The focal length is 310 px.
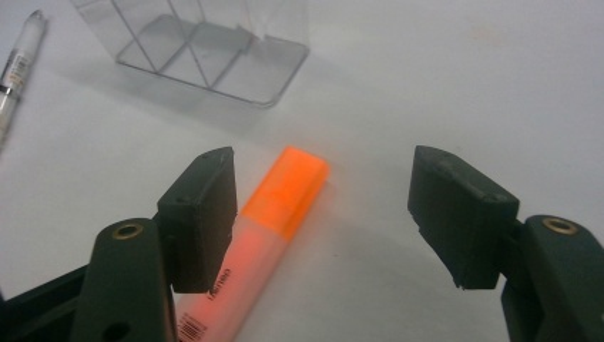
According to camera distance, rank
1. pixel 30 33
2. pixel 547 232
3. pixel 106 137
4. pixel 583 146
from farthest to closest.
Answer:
1. pixel 30 33
2. pixel 106 137
3. pixel 583 146
4. pixel 547 232

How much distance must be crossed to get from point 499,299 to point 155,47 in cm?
21.0

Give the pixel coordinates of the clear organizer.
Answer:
(200,49)

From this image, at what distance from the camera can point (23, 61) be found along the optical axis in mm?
212

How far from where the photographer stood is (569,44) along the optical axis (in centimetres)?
19.0

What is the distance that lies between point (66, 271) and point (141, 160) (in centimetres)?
6.2

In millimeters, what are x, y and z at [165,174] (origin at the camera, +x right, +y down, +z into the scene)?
(-71, 2, 162)

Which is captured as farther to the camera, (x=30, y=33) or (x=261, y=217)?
(x=30, y=33)

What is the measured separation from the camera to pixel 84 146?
0.176m

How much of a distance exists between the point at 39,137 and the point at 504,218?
0.761ft

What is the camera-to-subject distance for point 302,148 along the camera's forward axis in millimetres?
164

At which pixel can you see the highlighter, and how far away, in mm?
(264,220), 128 mm

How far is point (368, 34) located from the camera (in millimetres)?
208

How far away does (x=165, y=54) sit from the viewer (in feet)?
0.591

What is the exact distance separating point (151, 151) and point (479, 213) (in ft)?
0.524

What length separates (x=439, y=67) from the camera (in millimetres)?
188

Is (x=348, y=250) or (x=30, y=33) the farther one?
(x=30, y=33)

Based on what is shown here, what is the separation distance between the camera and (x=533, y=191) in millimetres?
143

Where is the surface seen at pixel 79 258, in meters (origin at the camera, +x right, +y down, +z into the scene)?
(-0.102, 0.040, 0.141)
